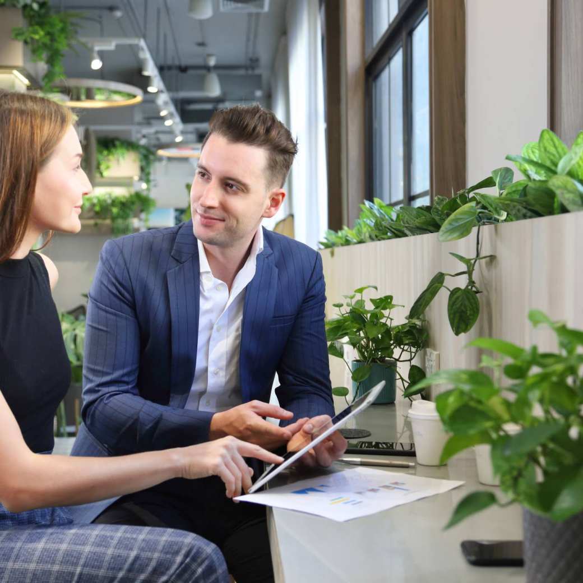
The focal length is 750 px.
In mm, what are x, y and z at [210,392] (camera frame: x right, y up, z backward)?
(-205, -255, -1889)

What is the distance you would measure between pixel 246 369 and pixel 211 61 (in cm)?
1047

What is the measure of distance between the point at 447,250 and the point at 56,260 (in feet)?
29.8

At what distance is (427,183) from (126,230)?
7.95m

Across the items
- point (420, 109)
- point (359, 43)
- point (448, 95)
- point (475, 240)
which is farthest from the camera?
point (359, 43)

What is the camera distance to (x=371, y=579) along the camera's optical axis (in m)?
0.89

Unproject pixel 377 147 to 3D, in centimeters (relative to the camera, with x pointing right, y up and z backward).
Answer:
(56, 94, -484)

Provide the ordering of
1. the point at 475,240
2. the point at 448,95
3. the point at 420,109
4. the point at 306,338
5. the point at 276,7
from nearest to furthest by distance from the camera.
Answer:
1. the point at 475,240
2. the point at 306,338
3. the point at 448,95
4. the point at 420,109
5. the point at 276,7

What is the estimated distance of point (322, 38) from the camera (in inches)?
241

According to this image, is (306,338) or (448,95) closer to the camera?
(306,338)

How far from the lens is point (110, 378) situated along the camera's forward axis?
1.73 m

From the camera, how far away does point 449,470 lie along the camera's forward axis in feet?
4.70

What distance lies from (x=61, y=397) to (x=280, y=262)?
0.71 m

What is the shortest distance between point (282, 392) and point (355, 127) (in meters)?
3.16

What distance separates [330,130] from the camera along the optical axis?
5.41 metres

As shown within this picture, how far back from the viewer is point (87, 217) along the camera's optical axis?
1059 centimetres

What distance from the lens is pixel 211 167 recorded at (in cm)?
192

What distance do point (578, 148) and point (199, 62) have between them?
12850 mm

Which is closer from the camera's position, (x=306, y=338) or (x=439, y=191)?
(x=306, y=338)

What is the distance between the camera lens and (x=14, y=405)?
1428mm

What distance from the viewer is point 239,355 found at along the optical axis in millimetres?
1899

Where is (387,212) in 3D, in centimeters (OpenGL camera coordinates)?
(37, 30, -286)

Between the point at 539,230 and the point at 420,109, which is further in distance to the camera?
the point at 420,109
